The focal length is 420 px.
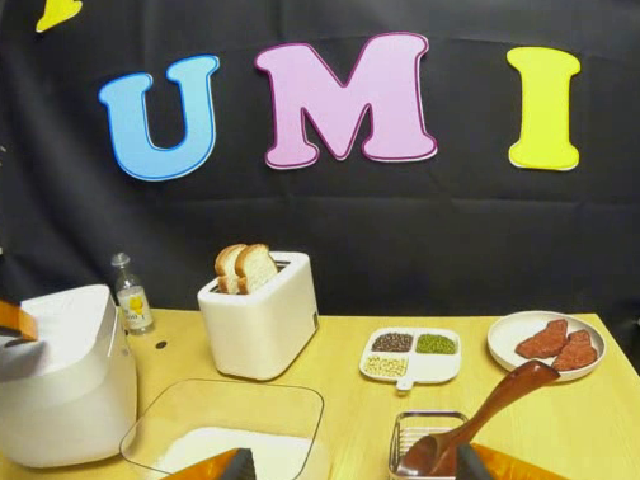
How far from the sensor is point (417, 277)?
0.850 meters

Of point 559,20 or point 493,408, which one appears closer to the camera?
point 493,408

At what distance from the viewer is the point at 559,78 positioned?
0.684 metres

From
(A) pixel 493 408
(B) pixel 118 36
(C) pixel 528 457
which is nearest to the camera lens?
(A) pixel 493 408

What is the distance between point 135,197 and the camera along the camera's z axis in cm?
89.7

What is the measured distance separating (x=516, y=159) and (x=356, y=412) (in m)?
0.624

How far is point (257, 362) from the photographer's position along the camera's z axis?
59.6 cm

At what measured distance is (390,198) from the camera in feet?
2.684

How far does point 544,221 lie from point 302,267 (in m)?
0.517

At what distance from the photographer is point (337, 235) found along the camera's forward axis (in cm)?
86.0

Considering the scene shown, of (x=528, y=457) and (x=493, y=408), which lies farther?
(x=528, y=457)

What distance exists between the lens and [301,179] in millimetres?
840

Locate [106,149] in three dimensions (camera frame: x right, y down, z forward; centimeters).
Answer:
(-51.1, -25.4, 85.7)

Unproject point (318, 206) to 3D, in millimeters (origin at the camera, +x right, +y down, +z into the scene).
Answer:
(-4, -80, 849)

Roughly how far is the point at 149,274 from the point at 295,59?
25.96 inches

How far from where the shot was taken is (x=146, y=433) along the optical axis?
1.291ft

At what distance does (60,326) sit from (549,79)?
997 millimetres

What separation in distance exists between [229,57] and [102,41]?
0.342m

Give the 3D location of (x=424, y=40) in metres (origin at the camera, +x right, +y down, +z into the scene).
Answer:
(0.202, -0.467, 0.718)

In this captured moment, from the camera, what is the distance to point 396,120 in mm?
773

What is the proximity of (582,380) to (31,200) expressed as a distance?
1261 mm

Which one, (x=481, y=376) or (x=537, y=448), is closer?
(x=537, y=448)

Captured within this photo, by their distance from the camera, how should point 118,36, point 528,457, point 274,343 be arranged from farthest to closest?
1. point 118,36
2. point 274,343
3. point 528,457
